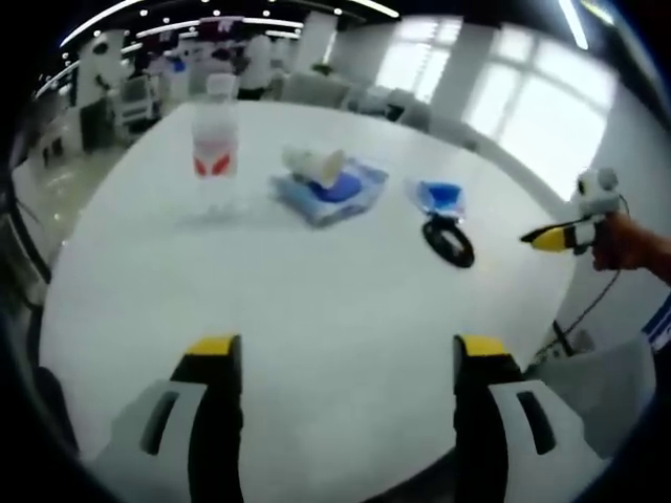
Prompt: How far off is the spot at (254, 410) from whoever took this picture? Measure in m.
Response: 0.128 m

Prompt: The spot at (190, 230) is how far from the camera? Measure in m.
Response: 0.228 m

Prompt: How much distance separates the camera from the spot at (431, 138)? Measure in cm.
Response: 116.0 cm

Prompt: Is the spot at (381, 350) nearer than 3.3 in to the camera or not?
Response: no

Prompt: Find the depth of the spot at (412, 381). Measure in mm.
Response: 180 mm

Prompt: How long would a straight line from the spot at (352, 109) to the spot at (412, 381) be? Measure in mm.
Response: 3005 mm

